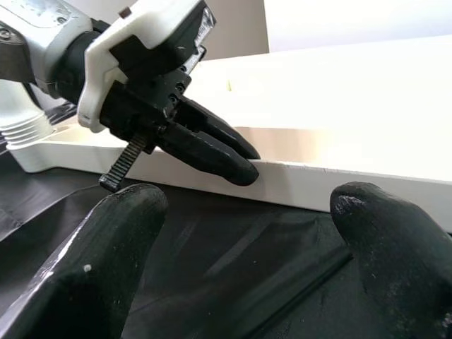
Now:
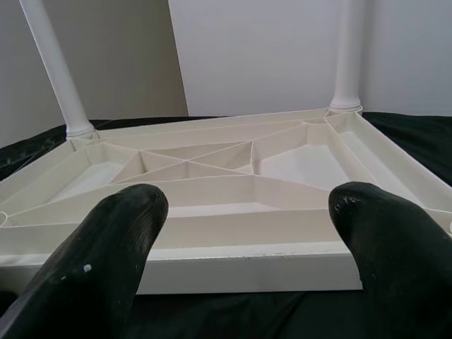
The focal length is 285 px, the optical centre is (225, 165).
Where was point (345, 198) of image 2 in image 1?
on the gripper
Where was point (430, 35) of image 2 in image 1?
out of view
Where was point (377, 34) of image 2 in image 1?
out of view
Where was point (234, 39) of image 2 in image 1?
out of view
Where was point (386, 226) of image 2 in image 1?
on the gripper
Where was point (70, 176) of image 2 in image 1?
hidden
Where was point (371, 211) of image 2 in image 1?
on the gripper
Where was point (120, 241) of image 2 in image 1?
on the gripper
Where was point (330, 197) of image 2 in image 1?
on the gripper
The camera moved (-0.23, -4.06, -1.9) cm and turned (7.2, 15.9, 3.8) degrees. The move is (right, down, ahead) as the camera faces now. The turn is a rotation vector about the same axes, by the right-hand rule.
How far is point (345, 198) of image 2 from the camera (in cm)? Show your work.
In image 1: it moves with the camera, so can't triangulate
Depth ~ 9.0 cm
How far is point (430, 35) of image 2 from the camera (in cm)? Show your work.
In image 1: out of view, so can't triangulate
Depth ~ 40.3 cm
